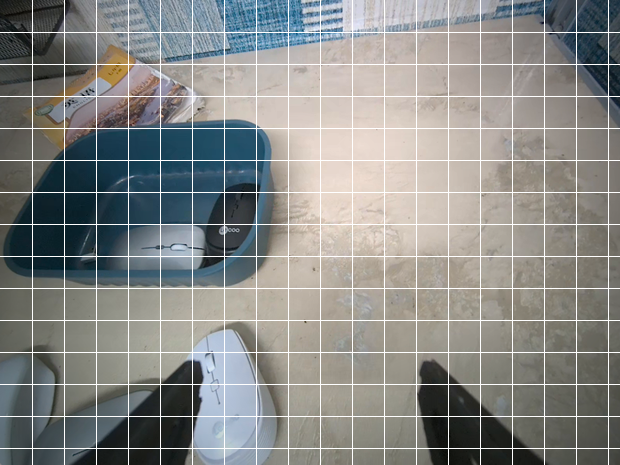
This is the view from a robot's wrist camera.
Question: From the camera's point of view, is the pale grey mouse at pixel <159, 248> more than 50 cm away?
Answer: Nope

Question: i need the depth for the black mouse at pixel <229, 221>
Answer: I'd estimate 26.3 cm.

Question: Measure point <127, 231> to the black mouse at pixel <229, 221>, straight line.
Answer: I get 12.4 cm.

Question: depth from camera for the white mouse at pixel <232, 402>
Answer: Approximately 19.6 cm.

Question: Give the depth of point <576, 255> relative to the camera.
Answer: Looks like 24.2 cm.

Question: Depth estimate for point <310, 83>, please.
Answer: That's 40.0 cm.

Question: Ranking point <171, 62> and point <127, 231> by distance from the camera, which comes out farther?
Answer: Point <171, 62>, it's more distant.

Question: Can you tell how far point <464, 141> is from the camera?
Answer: The depth is 31.6 cm.

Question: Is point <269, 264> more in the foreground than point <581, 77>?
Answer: Yep

